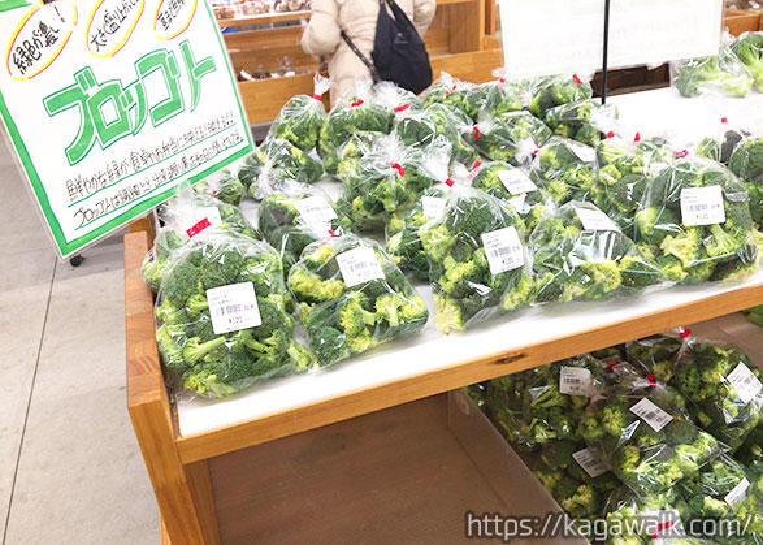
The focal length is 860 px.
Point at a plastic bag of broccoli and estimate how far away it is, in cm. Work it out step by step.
Position in the image: (226, 315)
Edge pixels: (208, 229), (241, 389)
Size in the image = √((241 - 208)² + (389 - 229)²) = 163 px
Actual size ≈ 19.4 cm
Depth = focal length · actual size / size in the image = 860 · 19.4 / 163 = 102.4 cm
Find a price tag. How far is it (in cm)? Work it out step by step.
Position in the image: (233, 307)
Edge pixels: (209, 310), (259, 307)
Size in the image = √((259 - 209)² + (310 - 307)²) = 50 px
Actual size ≈ 5.8 cm
Depth = focal length · actual size / size in the image = 860 · 5.8 / 50 = 99.8 cm
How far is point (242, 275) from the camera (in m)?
1.033
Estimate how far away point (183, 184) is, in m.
1.201
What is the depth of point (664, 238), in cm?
113.3
